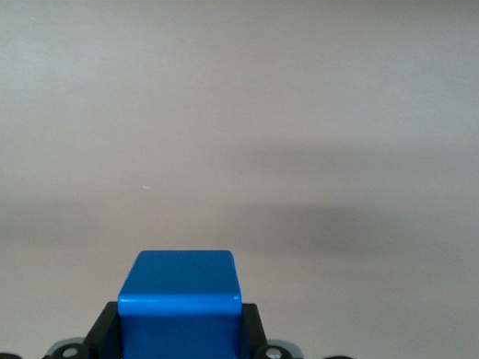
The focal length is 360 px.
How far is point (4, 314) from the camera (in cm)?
46.1
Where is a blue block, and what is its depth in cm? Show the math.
Position in the image: (179, 327)
Edges: (121, 326), (240, 326)
Size in pixels = 240 - 121 = 119 px
True size ≈ 4.7 cm
Distance from the camera = focal length × true size / size in pixels = 360 × 4.7 / 119 = 14.2 cm
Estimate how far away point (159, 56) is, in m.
0.38
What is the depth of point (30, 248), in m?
0.44
